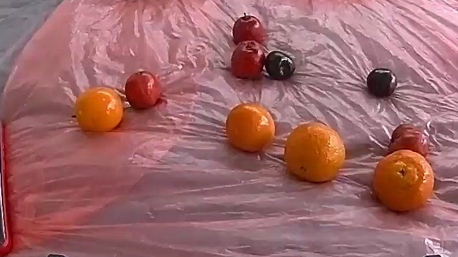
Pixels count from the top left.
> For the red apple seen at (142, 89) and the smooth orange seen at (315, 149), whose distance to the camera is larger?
red apple
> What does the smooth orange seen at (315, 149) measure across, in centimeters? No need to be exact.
4
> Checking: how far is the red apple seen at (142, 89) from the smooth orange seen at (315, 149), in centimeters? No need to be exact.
15
